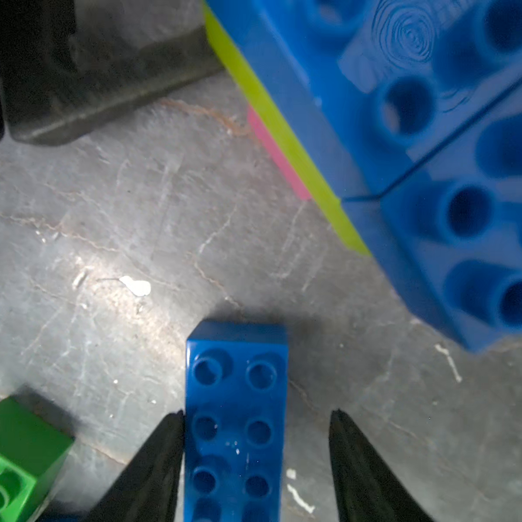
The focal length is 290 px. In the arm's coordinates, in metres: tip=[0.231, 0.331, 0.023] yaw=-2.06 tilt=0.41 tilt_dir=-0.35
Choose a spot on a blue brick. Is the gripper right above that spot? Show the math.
Blue brick: pixel (235, 375)
Spot straight below the gripper: (259, 427)
Gap right in the picture ≈ -0.006 m
Gap up in the picture ≈ 0.020 m
Picture right, in the arm's axes = (cos(yaw), sin(yaw)) = (cos(-2.06), sin(-2.06)) = (-0.470, -0.883)
Picture up, in the arm's axes = (-sin(yaw), cos(yaw)) = (0.883, -0.470)
Move = gap right · picture right + gap up · picture up = -0.006 · (-0.470, -0.883) + 0.020 · (0.883, -0.470) = (0.020, -0.004) m
Goal = tip + move = (0.231, 0.331) + (0.020, -0.004) = (0.251, 0.327) m
Length of the move = √(0.020² + (-0.004)²) = 0.02040 m
Lined up (within 0.02 m)? 0.02040 ≥ 0.02, so no
